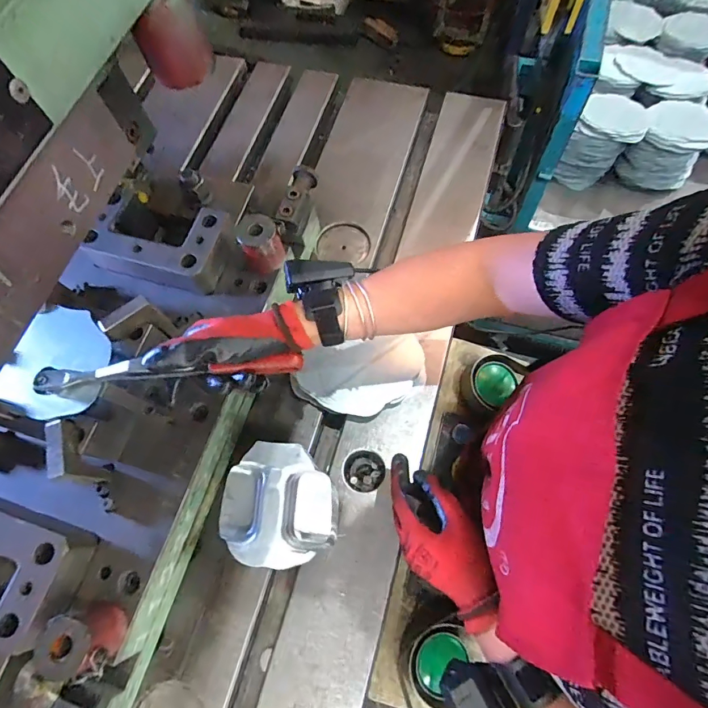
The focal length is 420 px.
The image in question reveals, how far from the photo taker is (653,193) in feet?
3.278

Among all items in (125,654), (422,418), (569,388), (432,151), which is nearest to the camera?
(569,388)

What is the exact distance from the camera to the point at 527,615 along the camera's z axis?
0.254 meters

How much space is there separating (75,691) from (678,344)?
0.577 meters

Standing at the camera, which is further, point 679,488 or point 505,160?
point 505,160

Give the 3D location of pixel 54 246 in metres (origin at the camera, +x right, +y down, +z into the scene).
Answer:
(-0.189, -0.068, 0.264)

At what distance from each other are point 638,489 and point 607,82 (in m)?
1.074

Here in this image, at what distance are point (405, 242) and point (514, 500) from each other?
1.510ft

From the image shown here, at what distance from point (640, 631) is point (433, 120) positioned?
805mm

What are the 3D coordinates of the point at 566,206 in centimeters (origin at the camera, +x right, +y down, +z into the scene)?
(53.1, -36.9, 104.5)

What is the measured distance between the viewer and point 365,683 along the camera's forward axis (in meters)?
0.456

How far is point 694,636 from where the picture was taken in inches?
7.30

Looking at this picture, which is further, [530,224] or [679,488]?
[530,224]

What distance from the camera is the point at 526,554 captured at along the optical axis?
0.862ft

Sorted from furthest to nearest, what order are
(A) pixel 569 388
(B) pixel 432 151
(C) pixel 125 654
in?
(B) pixel 432 151 > (C) pixel 125 654 > (A) pixel 569 388

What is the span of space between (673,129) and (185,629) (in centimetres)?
125.7

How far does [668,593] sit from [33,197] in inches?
15.36

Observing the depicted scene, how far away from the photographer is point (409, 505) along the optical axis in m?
0.402

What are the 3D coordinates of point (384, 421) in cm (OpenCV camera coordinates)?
(4.0, 9.0, 55.4)

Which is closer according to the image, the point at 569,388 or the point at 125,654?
the point at 569,388

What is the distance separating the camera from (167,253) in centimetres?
51.2

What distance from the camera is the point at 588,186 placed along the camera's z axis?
3.386ft

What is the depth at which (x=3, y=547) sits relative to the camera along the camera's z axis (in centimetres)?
39.9
